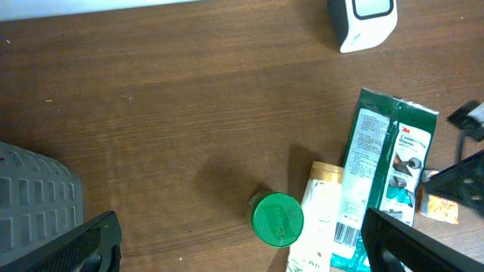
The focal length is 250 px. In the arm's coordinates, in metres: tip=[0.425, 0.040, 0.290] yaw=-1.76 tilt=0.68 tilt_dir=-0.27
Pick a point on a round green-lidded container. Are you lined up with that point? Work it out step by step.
Round green-lidded container: pixel (276, 214)
Where the gripper would land if lowered vertically: (228, 198)
Gap right in the image ≈ 0.059 m
Gap up in the image ≈ -0.017 m
Image right, in the arm's axes = (cos(yaw), sin(yaw)) = (cos(-1.76), sin(-1.76)) = (-0.188, -0.982)
Image up, in the arm's axes = (-sin(yaw), cos(yaw)) = (0.982, -0.188)
Move = gap right × image right + gap up × image up = 0.059 × (-0.188, -0.982) + (-0.017) × (0.982, -0.188) = (-0.028, -0.055) m
Goal = tip + move = (0.425, 0.040) + (-0.028, -0.055) = (0.397, -0.015) m
Length of the move = √((-0.028)² + (-0.055)²) = 0.062 m
Lined up (within 0.02 m)? 0.062 ≥ 0.02, so no
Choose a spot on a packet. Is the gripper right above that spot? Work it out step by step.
Packet: pixel (394, 123)
Where the gripper would land if lowered vertically: (228, 198)
Gap right in the image ≈ 0.284 m
Gap up in the image ≈ 0.128 m
Image right, in the arm's axes = (cos(yaw), sin(yaw)) = (cos(-1.76), sin(-1.76)) = (-0.188, -0.982)
Image up, in the arm's axes = (-sin(yaw), cos(yaw)) = (0.982, -0.188)
Move = gap right × image right + gap up × image up = 0.284 × (-0.188, -0.982) + 0.128 × (0.982, -0.188) = (0.072, -0.303) m
Goal = tip + move = (0.425, 0.040) + (0.072, -0.303) = (0.497, -0.263) m
Length of the move = √(0.072² + (-0.303)²) = 0.311 m
Lined up (within 0.02 m)? 0.311 ≥ 0.02, so no
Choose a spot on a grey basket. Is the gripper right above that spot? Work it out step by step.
Grey basket: pixel (41, 189)
Where the gripper would land if lowered vertically: (228, 198)
Gap right in the image ≈ -0.201 m
Gap up in the image ≈ 0.011 m
Image right, in the arm's axes = (cos(yaw), sin(yaw)) = (cos(-1.76), sin(-1.76)) = (-0.188, -0.982)
Image up, in the arm's axes = (-sin(yaw), cos(yaw)) = (0.982, -0.188)
Move = gap right × image right + gap up × image up = -0.201 × (-0.188, -0.982) + 0.011 × (0.982, -0.188) = (0.049, 0.195) m
Goal = tip + move = (0.425, 0.040) + (0.049, 0.195) = (0.474, 0.235) m
Length of the move = √(0.049² + 0.195²) = 0.201 m
Lined up (within 0.02 m)? 0.201 ≥ 0.02, so no
